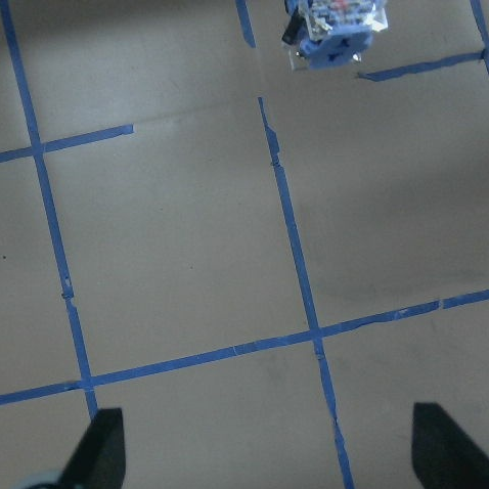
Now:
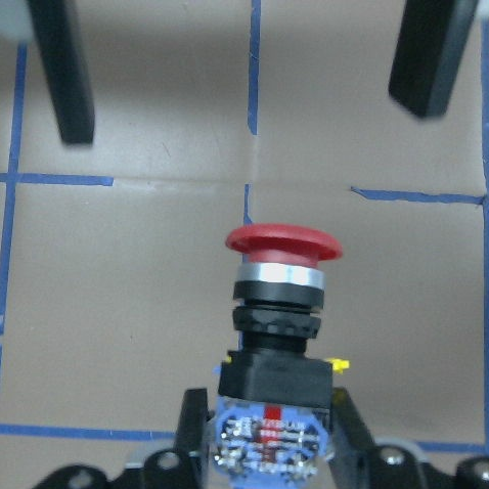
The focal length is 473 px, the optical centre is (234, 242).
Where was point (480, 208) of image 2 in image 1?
[482, 62]
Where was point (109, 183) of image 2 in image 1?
[131, 130]
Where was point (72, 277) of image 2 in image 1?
[121, 228]
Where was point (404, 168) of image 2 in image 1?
[403, 43]
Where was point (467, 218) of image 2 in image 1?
[472, 75]
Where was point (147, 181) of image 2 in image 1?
[165, 119]
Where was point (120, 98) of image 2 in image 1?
[116, 47]
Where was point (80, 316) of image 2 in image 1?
[139, 261]
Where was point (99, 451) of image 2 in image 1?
[192, 375]
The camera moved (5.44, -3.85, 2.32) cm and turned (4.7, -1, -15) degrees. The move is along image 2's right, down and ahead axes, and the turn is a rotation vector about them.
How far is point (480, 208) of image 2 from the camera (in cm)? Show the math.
Same point in image 1: (482, 62)
Lens distortion: small
With the camera's turn undone = (482, 62) rotated by (-4.7, 1, 15) degrees = (520, 173)
Disparity in x = 520 - 480 = 40 px
Pixels from centre = 520 - 234 = 286 px
Depth = (focal length * move right - pixels from centre * move ahead) / disparity = (473 * 5.44 - 286 * 2.32) / 40 = (2573.12 - 663.52) / 40 = 1909.6 / 40 = 47.7 cm
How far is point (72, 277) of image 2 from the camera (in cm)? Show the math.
Same point in image 1: (121, 228)
Lens distortion: small
With the camera's turn undone = (121, 228) rotated by (-4.7, 1, 15) degrees = (132, 239)
Disparity in x = 132 - 72 = 60 px
Pixels from centre = 132 - 234 = -102 px
Depth = (focal length * move right - pixels from centre * move ahead) / disparity = (473 * 5.44 - (-102) * 2.32) / 60 = (2573.12 - (-236.64)) / 60 = 2809.76 / 60 = 46.8 cm
